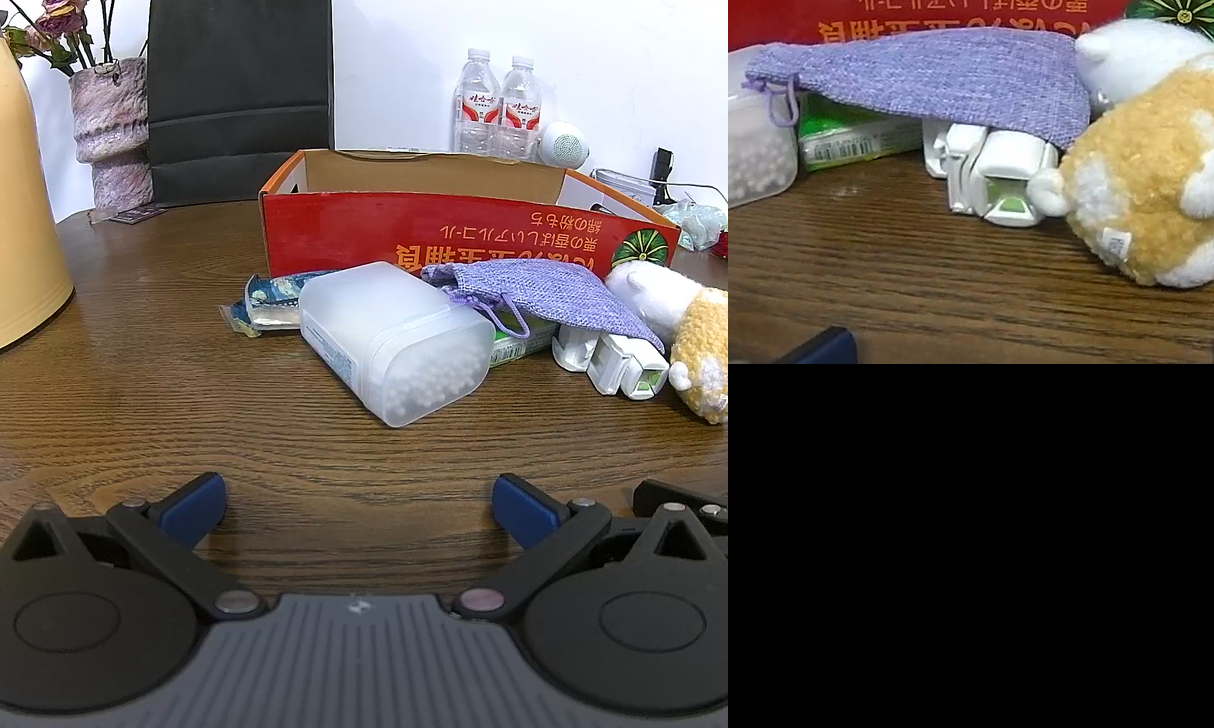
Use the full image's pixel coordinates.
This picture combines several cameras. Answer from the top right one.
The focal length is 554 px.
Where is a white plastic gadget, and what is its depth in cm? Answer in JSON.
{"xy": [995, 167], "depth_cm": 18.3}
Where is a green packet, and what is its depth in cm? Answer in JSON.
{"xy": [854, 137], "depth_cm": 22.4}
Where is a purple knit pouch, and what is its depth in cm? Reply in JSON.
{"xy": [936, 78], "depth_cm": 21.4}
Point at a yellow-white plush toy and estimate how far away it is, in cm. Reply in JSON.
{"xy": [1195, 159], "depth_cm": 14.9}
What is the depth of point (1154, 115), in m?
0.161
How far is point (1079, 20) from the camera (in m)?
0.272
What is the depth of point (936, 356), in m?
0.157
